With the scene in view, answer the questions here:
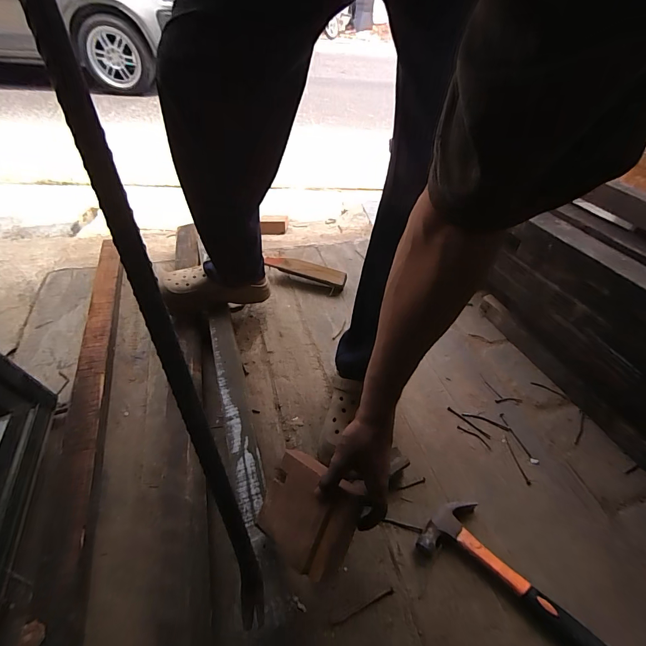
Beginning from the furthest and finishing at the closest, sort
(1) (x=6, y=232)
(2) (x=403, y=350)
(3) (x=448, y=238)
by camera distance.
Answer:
1. (1) (x=6, y=232)
2. (2) (x=403, y=350)
3. (3) (x=448, y=238)

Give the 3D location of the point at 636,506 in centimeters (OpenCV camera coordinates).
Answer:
(58.9, 34.5, 65.7)

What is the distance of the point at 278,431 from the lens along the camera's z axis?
712mm

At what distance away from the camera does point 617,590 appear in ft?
1.873

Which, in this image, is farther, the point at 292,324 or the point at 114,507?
the point at 292,324

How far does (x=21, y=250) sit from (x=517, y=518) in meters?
1.708

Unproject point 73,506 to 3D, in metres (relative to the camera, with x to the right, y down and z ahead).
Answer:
(-0.378, 0.278, 0.529)

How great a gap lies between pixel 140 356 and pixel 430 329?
2.435 feet

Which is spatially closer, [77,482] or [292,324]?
[77,482]

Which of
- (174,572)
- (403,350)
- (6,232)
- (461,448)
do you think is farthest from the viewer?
(6,232)

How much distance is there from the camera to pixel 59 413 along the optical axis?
0.676 metres

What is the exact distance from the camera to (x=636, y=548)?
2.008ft

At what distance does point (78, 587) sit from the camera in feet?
1.612

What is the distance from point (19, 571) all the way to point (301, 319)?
687mm

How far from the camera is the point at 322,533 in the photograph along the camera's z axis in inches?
16.10

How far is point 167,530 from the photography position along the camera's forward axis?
53.0 centimetres

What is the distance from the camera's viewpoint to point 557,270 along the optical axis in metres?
0.785

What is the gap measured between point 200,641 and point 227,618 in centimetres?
3.8

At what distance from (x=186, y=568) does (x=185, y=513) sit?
0.239 ft

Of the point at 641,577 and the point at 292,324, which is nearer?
the point at 641,577

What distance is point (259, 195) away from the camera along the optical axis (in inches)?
25.40

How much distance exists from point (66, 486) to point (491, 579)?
68.1 cm

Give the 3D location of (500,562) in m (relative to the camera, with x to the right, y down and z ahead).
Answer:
(0.280, 0.380, 0.553)
